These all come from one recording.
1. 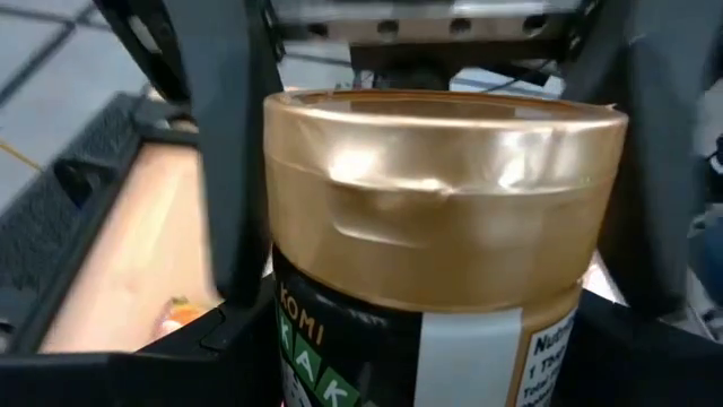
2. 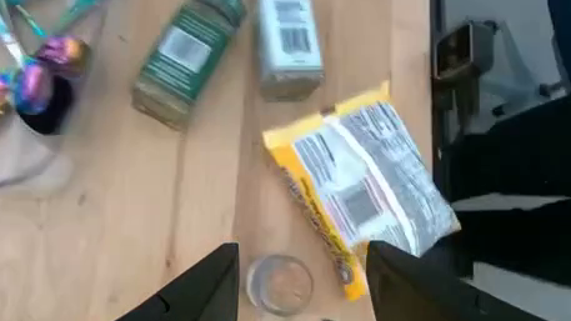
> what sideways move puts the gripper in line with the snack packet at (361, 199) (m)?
0.063 to the right
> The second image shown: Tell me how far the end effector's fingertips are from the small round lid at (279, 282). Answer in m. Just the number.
0.154
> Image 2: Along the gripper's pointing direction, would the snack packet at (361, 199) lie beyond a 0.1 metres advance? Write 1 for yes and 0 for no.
1
